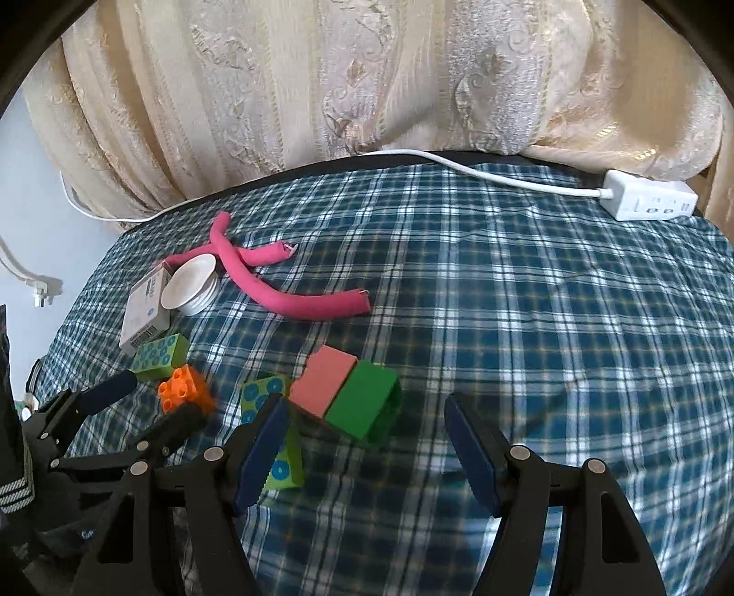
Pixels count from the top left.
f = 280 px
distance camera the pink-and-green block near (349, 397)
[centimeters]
11.3 centimetres.
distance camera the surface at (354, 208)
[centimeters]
25.4 centimetres.
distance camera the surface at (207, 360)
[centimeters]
18.1 centimetres.
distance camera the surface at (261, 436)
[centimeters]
8.4 centimetres.
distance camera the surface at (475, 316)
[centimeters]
15.9 centimetres.
